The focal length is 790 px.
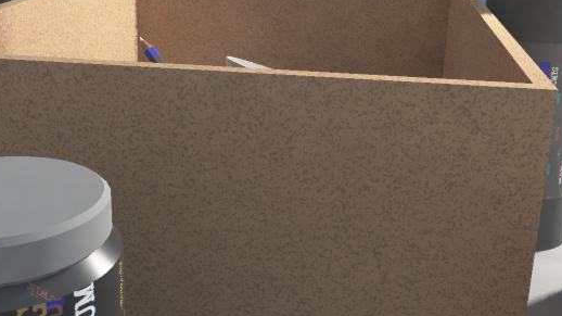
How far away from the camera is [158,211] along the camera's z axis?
352mm

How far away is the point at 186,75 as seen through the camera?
33.0 cm

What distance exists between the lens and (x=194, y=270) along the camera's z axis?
36.0cm

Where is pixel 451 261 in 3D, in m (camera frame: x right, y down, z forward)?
(0.074, 0.045, 0.343)

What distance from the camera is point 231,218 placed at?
13.74 inches

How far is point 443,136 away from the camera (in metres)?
0.33

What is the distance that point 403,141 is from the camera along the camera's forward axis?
32.8cm

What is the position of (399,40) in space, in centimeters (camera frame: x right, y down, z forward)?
(10.7, -10.5, 70.4)

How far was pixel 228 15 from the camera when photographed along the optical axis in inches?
28.17

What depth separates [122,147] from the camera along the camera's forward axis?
0.34 metres

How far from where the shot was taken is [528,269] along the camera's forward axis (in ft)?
1.12

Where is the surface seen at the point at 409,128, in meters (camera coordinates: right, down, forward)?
(0.053, -0.012, 0.326)
